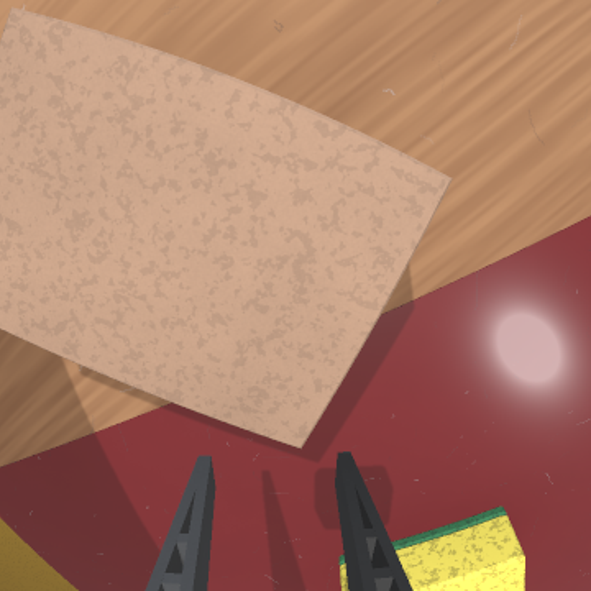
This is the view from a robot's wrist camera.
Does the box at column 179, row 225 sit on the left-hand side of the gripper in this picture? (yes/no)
Yes

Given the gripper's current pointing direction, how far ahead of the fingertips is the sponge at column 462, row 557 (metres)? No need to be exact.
About 0.04 m

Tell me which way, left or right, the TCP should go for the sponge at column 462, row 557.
Right

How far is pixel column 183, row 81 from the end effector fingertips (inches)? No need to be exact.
About 4 in

